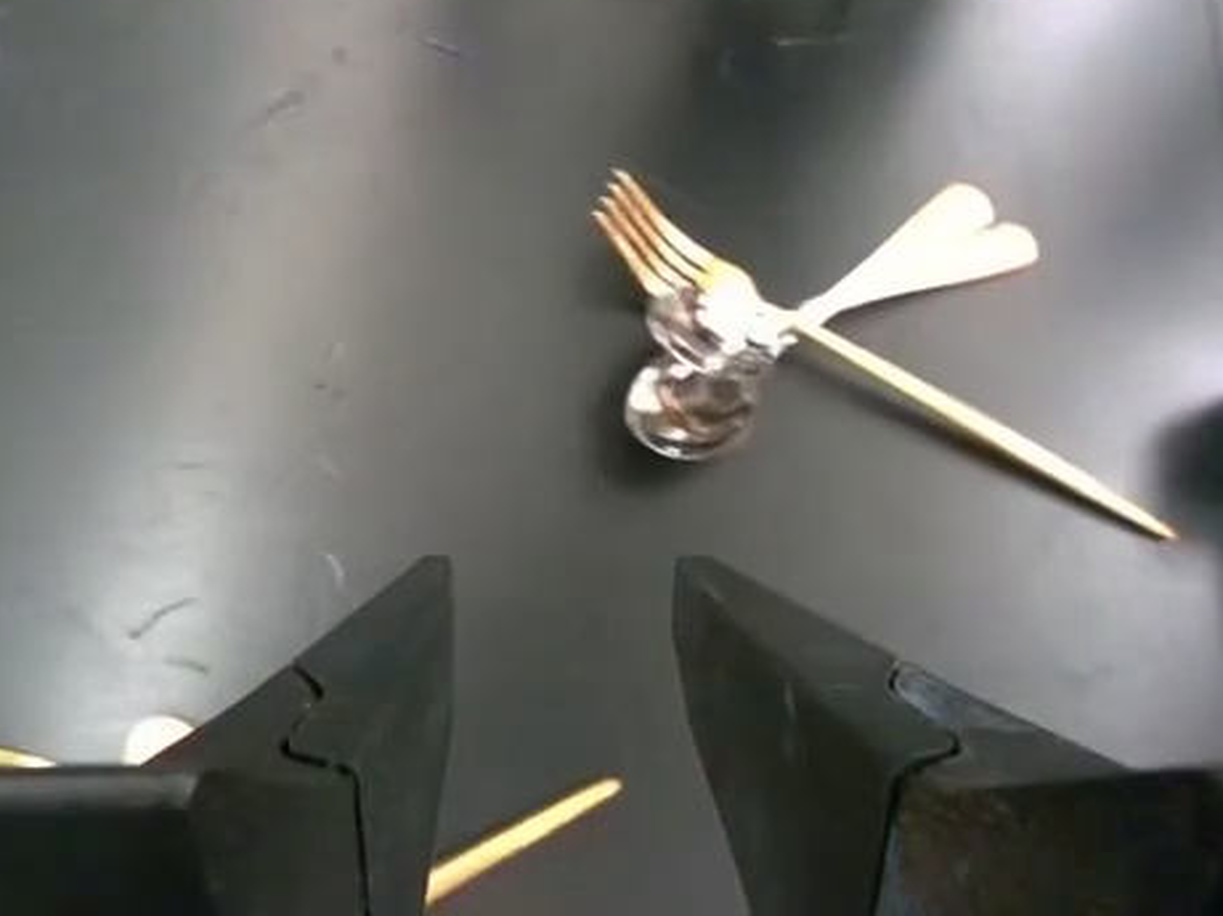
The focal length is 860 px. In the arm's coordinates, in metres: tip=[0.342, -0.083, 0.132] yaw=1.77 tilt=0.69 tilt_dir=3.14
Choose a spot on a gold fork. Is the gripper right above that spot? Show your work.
Gold fork: pixel (653, 234)
Where the gripper would land: (446, 672)
Offset right in the picture ≈ 0.065 m
Offset up in the picture ≈ 0.139 m
Picture right, in the arm's axes = (cos(yaw), sin(yaw)) = (cos(1.77), sin(1.77)) = (-0.198, 0.980)
Picture up, in the arm's axes = (-sin(yaw), cos(yaw)) = (-0.980, -0.198)
Move = offset right × picture right + offset up × picture up = 0.065 × (-0.198, 0.980) + 0.139 × (-0.980, -0.198) = (-0.149, 0.036) m
New position = tip + move = (0.342, -0.083) + (-0.149, 0.036) = (0.193, -0.047) m
Length of the move = √((-0.149)² + 0.036²) = 0.153 m
Lined up (within 0.02 m)? 0.153 ≥ 0.02, so no
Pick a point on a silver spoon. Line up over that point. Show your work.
Silver spoon: pixel (696, 396)
Where the gripper would land: (446, 672)
Offset right in the picture ≈ 0.067 m
Offset up in the picture ≈ 0.074 m
Picture right, in the arm's axes = (cos(yaw), sin(yaw)) = (cos(1.77), sin(1.77)) = (-0.198, 0.980)
Picture up, in the arm's axes = (-sin(yaw), cos(yaw)) = (-0.980, -0.198)
Move = offset right × picture right + offset up × picture up = 0.067 × (-0.198, 0.980) + 0.074 × (-0.980, -0.198) = (-0.086, 0.051) m
New position = tip + move = (0.342, -0.083) + (-0.086, 0.051) = (0.256, -0.032) m
Length of the move = √((-0.086)² + 0.051²) = 0.100 m
Lined up already (within 0.02 m)? 0.100 ≥ 0.02, so no
